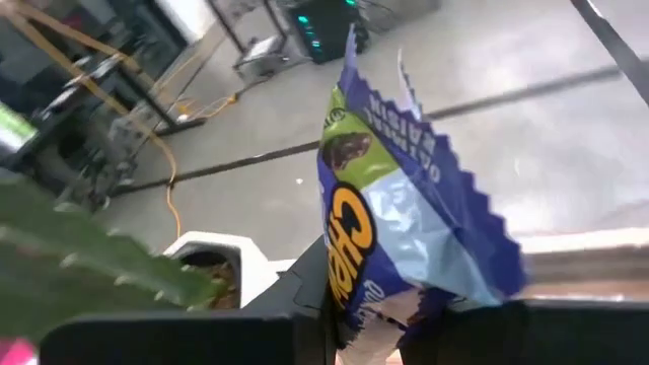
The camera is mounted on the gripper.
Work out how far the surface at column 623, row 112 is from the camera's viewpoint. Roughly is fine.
1.3m.

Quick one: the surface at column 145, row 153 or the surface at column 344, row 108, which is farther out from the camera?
The surface at column 145, row 153.

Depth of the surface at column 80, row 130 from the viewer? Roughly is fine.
2.7m.

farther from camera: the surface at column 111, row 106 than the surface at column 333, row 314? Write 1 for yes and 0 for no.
1

